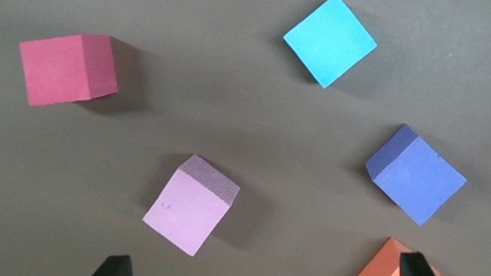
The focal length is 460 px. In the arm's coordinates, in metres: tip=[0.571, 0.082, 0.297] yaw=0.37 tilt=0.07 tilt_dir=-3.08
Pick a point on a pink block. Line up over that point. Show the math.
Pink block: pixel (68, 68)
Where the gripper would land: (303, 124)
Gap right in the picture ≈ -0.208 m
Gap up in the picture ≈ 0.063 m
Picture right, in the arm's axes = (cos(yaw), sin(yaw)) = (cos(0.37), sin(0.37)) = (0.932, 0.362)
Picture up, in the arm's axes = (-sin(yaw), cos(yaw)) = (-0.362, 0.932)
Move = gap right · picture right + gap up · picture up = -0.208 · (0.932, 0.362) + 0.063 · (-0.362, 0.932) = (-0.217, -0.017) m
Goal = tip + move = (0.571, 0.082) + (-0.217, -0.017) = (0.354, 0.065) m
Length of the move = √((-0.217)² + (-0.017)²) = 0.218 m
Already lined up (within 0.02 m)? 0.218 ≥ 0.02, so no
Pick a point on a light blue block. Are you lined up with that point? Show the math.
Light blue block: pixel (329, 40)
Where the gripper would land: (303, 124)
Gap right in the picture ≈ 0.026 m
Gap up in the picture ≈ 0.084 m
Picture right, in the arm's axes = (cos(yaw), sin(yaw)) = (cos(0.37), sin(0.37)) = (0.932, 0.362)
Picture up, in the arm's axes = (-sin(yaw), cos(yaw)) = (-0.362, 0.932)
Move = gap right · picture right + gap up · picture up = 0.026 · (0.932, 0.362) + 0.084 · (-0.362, 0.932) = (-0.006, 0.088) m
Goal = tip + move = (0.571, 0.082) + (-0.006, 0.088) = (0.565, 0.170) m
Length of the move = √((-0.006)² + 0.088²) = 0.088 m
Lined up (within 0.02 m)? 0.088 ≥ 0.02, so no
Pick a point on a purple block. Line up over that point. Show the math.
Purple block: pixel (198, 194)
Where the gripper would land: (303, 124)
Gap right in the picture ≈ -0.094 m
Gap up in the picture ≈ -0.055 m
Picture right, in the arm's axes = (cos(yaw), sin(yaw)) = (cos(0.37), sin(0.37)) = (0.932, 0.362)
Picture up, in the arm's axes = (-sin(yaw), cos(yaw)) = (-0.362, 0.932)
Move = gap right · picture right + gap up · picture up = -0.094 · (0.932, 0.362) + (-0.055) · (-0.362, 0.932) = (-0.068, -0.085) m
Goal = tip + move = (0.571, 0.082) + (-0.068, -0.085) = (0.503, -0.003) m
Length of the move = √((-0.068)² + (-0.085)²) = 0.109 m
Already lined up (within 0.02 m)? 0.109 ≥ 0.02, so no
